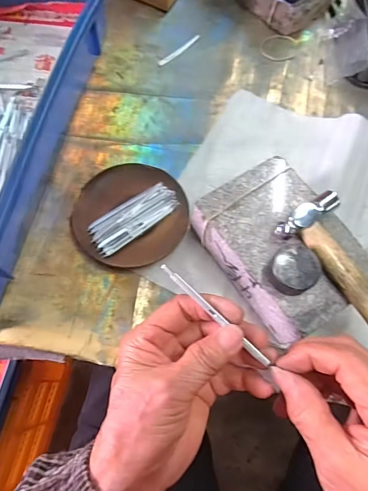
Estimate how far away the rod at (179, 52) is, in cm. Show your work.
Opposite edges: (158, 65), (200, 36)
Real span ≈ 6.7 cm
Apparent span = sqrt((200 - 158)^2 + (65 - 36)^2) = 51 px
Focal length ≈ 360 px
Depth = focal length * real span / apparent span = 360 * 6.7 / 51 = 47.3 cm
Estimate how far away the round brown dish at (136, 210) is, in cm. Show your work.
Opposite edges: (69, 217), (189, 217)
Real span ≈ 12.5 cm
Apparent span = 189 - 69 = 120 px
Depth = focal length * real span / apparent span = 360 * 12.5 / 120 = 37.5 cm
